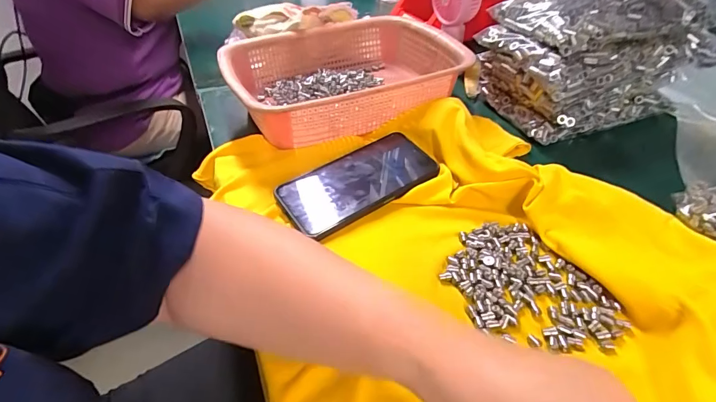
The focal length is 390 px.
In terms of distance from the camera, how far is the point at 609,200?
37.3 centimetres

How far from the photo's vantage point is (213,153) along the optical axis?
45.7 cm

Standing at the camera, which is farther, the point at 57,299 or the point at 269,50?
the point at 269,50

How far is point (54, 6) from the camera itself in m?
0.764

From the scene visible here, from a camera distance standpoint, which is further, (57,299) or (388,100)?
(388,100)

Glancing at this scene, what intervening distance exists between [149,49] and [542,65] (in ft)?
2.875

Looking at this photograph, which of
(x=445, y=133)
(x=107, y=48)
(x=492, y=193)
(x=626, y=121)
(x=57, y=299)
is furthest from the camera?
(x=107, y=48)

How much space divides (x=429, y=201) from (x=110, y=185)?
0.894 ft

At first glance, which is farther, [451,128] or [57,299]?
[451,128]

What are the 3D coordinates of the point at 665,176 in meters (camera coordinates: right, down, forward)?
(0.363, -0.029, 0.462)

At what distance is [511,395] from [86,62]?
1.105m

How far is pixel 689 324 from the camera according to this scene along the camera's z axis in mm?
268

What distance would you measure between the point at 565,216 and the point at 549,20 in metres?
0.221

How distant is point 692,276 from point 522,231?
136 mm

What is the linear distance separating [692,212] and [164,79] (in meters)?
1.083

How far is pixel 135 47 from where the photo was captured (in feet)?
2.952

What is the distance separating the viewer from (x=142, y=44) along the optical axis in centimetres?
89.3

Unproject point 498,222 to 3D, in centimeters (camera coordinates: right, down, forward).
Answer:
(13.3, 2.0, 37.0)

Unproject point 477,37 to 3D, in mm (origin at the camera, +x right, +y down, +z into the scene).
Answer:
(153, -211, 503)

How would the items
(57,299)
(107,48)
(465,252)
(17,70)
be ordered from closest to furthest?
(57,299) < (465,252) < (107,48) < (17,70)

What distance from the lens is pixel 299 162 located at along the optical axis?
0.430 meters

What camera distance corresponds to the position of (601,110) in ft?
1.534

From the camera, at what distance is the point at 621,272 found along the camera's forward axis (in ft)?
1.075
